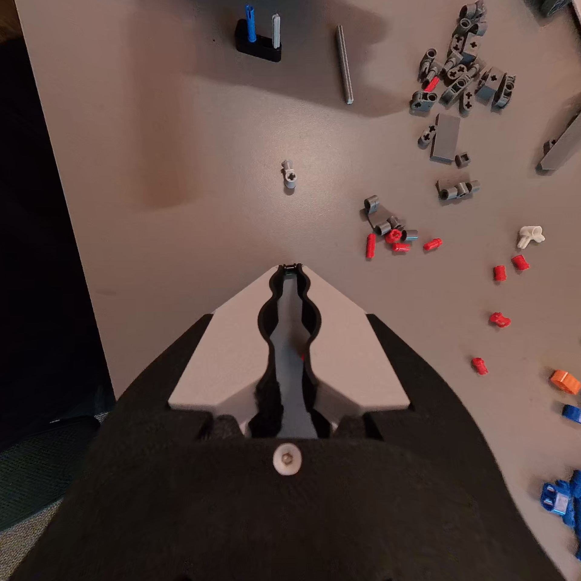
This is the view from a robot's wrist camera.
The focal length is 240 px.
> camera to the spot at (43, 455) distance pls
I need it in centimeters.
25.8 cm
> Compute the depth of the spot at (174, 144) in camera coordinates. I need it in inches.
6.3 in
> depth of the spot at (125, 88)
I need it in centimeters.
15.9 cm
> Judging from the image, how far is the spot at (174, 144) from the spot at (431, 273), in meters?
0.190 m
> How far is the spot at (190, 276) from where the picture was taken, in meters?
0.153 m
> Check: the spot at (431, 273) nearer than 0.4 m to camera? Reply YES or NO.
YES
